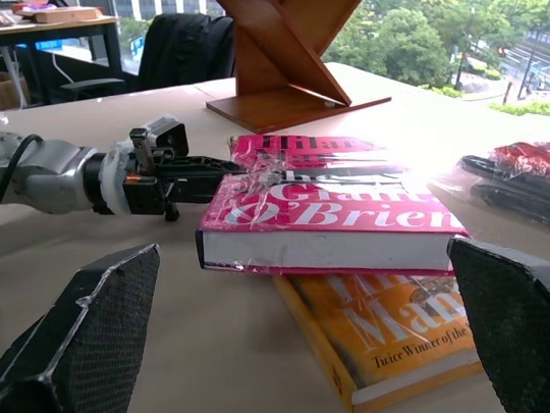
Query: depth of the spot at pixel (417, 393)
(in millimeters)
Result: I'd say 221 millimeters.
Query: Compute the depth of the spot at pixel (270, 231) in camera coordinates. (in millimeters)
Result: About 238 millimeters.
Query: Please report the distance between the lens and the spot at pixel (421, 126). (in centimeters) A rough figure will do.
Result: About 61 centimeters from the camera.
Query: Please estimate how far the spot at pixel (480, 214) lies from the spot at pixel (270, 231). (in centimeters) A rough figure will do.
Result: approx 25 centimeters
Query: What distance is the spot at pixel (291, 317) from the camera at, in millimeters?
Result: It's roughly 274 millimeters from the lens.
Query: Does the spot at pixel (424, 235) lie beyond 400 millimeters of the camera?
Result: Nope.
